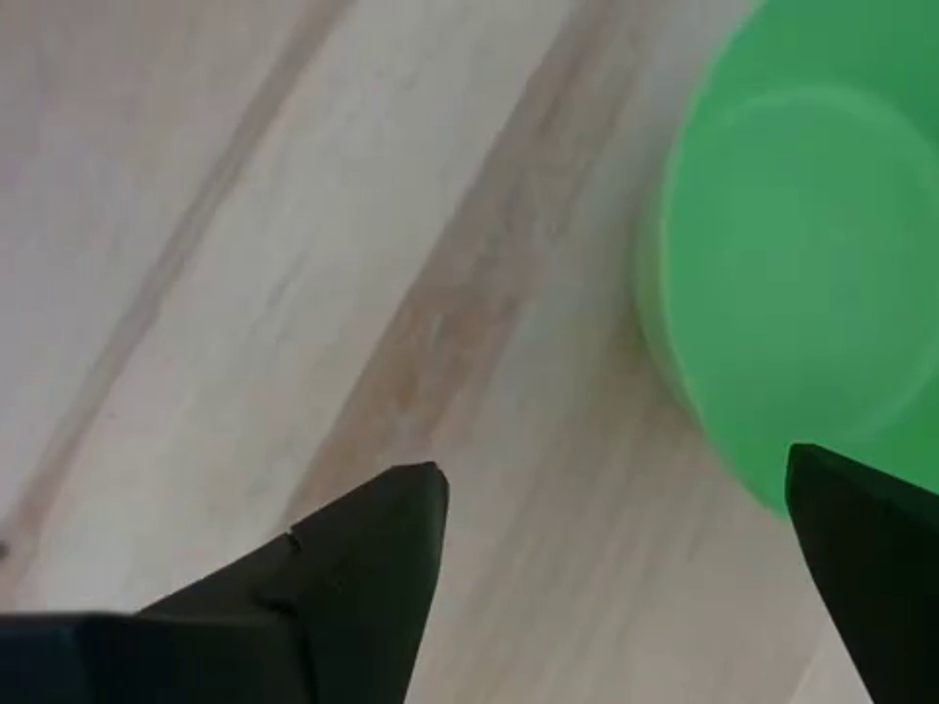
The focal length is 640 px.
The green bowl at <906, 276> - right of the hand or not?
Yes
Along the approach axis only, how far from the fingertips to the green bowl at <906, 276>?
Approx. 6.7 centimetres
